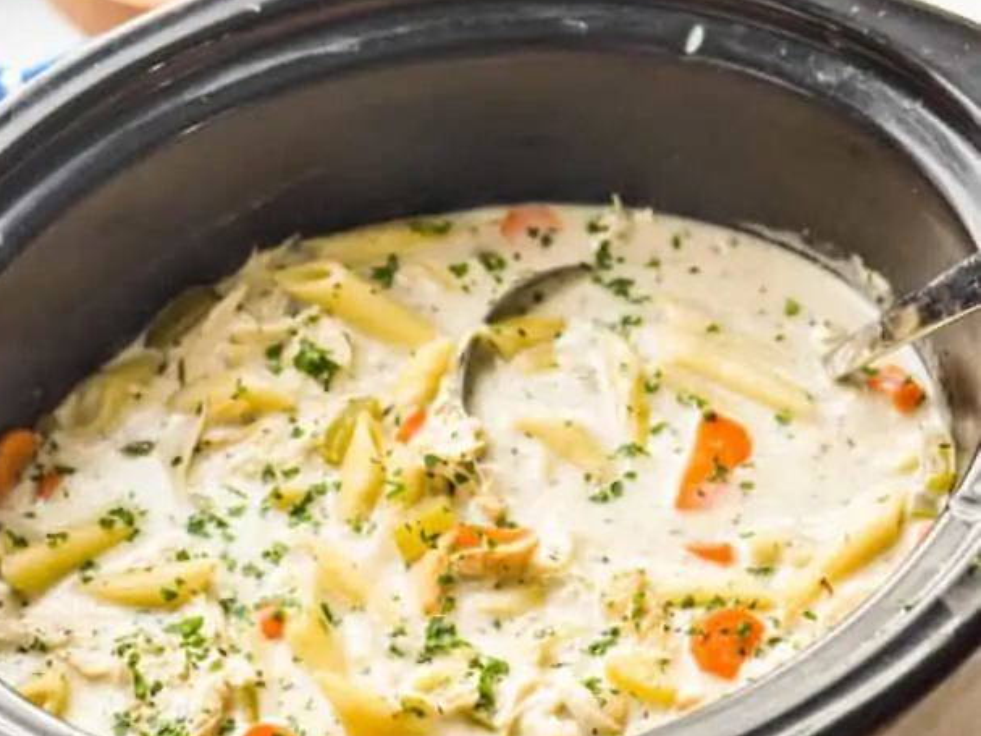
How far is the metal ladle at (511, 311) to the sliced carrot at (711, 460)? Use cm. 9.0 cm.
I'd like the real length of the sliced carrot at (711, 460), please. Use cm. 2.7 cm.
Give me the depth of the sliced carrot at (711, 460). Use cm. 102.6 cm.
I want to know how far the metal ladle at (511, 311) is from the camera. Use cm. 108.4 cm.
